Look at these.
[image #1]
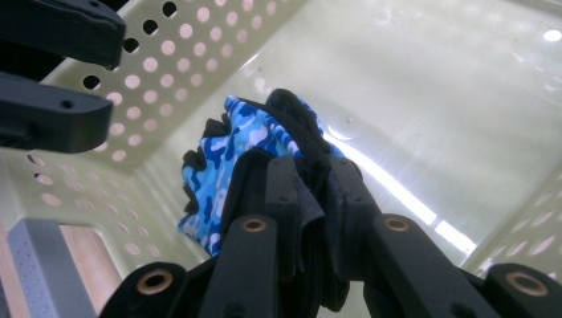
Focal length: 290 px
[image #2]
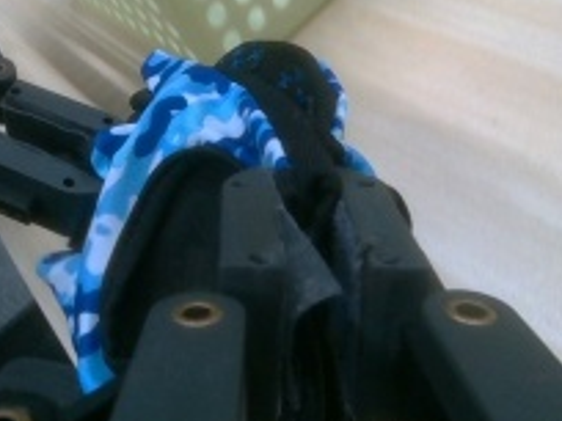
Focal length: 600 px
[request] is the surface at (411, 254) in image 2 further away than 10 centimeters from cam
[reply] No
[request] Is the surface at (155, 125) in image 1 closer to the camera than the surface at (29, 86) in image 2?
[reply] No
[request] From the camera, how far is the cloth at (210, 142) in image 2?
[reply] About 13.1 centimeters
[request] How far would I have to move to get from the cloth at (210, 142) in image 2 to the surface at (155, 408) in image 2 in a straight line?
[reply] About 8.4 centimeters
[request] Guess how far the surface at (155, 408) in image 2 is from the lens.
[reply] About 5.5 centimeters
